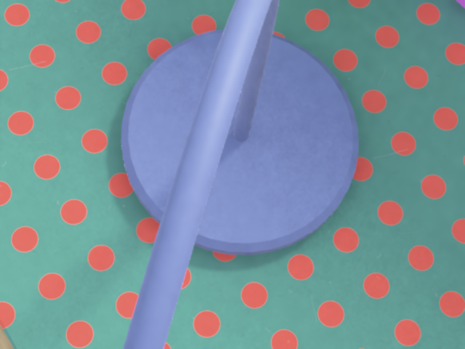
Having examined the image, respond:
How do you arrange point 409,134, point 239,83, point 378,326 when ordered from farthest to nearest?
point 409,134, point 378,326, point 239,83

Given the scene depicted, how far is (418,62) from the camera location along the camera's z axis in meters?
0.780

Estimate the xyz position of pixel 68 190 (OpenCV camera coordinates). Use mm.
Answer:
(-113, 11, 731)

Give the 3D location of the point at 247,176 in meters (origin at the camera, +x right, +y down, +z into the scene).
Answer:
(0.010, 0.001, 0.724)

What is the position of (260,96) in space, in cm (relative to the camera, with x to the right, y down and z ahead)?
(2.0, -5.5, 74.3)

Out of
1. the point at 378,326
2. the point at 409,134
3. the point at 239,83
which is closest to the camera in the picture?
the point at 239,83

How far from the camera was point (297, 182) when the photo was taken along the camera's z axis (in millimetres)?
725

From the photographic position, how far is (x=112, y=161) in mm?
739

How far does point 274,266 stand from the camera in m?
0.724

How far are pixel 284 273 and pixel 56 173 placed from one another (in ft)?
0.566

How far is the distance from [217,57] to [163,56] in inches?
16.91

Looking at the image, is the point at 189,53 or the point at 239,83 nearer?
the point at 239,83

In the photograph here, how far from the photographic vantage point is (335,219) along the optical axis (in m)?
0.738

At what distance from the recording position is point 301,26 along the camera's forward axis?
78.3cm

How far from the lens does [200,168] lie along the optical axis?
30.5 cm

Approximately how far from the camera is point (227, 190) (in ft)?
2.361

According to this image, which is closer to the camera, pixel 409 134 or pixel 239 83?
pixel 239 83

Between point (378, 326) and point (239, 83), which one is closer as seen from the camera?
point (239, 83)

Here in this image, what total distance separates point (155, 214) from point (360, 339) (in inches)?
6.39

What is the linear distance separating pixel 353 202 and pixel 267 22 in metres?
0.260

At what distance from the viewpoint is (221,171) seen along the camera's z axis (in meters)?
0.724

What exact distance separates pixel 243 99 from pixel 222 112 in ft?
1.135

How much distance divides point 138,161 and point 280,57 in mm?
128
